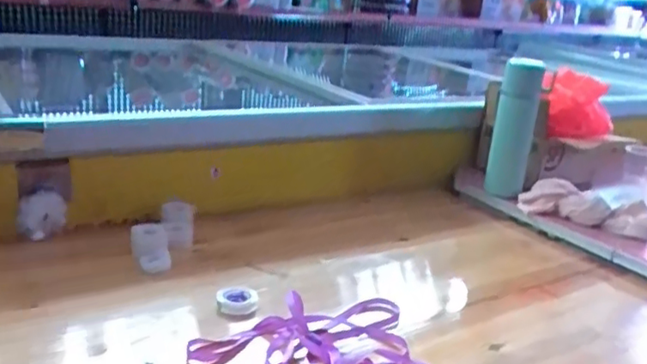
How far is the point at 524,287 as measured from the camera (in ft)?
2.821

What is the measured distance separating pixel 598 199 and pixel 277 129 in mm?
534

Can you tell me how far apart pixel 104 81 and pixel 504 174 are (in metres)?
1.463

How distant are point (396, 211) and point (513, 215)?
0.211 metres

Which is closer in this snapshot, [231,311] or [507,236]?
[231,311]

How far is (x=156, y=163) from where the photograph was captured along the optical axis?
89.9 cm

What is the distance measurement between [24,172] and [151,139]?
0.545ft

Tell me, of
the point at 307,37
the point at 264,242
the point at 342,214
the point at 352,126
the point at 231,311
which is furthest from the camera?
the point at 307,37

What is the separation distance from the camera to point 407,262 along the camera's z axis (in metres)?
0.880

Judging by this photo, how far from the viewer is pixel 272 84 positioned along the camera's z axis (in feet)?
8.368

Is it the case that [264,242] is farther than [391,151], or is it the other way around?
[391,151]

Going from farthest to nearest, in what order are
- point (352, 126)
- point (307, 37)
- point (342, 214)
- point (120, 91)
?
point (307, 37)
point (120, 91)
point (352, 126)
point (342, 214)

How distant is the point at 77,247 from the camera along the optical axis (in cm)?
82.2

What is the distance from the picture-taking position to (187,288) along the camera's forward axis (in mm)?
734

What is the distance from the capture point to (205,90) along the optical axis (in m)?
2.303

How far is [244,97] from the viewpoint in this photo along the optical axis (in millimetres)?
2538

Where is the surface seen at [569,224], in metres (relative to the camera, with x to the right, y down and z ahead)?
(0.407, 0.070, 1.027)

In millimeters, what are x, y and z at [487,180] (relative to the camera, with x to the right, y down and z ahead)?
(297, -2, 1123)

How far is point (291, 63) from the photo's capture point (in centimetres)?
283.7

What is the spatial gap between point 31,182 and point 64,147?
0.207ft

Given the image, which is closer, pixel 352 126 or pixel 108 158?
pixel 108 158

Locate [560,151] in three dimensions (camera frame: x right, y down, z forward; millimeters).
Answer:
(450, -58, 1177)

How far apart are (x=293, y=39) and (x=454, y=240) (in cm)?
194.3
